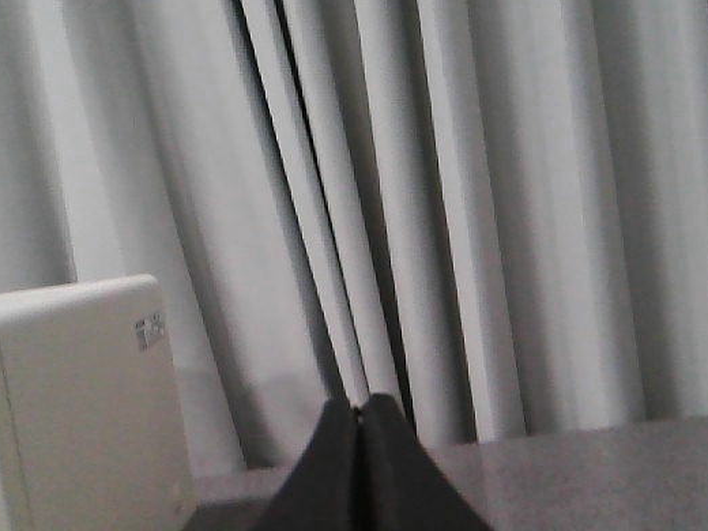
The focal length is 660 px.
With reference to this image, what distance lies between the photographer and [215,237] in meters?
0.68

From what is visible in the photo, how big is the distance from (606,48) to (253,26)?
34.1 cm

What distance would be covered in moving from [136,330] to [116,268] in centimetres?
27.9

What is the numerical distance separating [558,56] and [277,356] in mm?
401

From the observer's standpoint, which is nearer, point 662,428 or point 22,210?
point 662,428

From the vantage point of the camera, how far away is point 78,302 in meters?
0.35

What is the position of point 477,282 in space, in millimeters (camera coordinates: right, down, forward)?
(119, 16, 643)

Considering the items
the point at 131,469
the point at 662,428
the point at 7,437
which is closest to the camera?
the point at 7,437

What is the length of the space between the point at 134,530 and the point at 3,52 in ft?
1.77

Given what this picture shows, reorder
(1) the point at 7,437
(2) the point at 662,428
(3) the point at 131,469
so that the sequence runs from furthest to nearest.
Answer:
(2) the point at 662,428, (3) the point at 131,469, (1) the point at 7,437

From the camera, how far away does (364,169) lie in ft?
2.19

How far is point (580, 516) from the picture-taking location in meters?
0.47

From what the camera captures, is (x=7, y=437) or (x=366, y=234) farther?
(x=366, y=234)

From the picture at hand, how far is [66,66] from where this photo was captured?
0.66 m

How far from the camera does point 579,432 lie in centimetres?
64.0

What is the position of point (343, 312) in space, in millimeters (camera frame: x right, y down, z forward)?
(-10, 46, 656)

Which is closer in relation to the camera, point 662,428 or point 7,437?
point 7,437

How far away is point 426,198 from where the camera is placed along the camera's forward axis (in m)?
0.66

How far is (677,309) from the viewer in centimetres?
65.1

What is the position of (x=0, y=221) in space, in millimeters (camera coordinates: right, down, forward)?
(-353, -44, 678)

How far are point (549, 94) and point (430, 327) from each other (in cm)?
25.1

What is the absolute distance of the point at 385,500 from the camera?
8.0cm

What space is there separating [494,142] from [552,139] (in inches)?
2.13
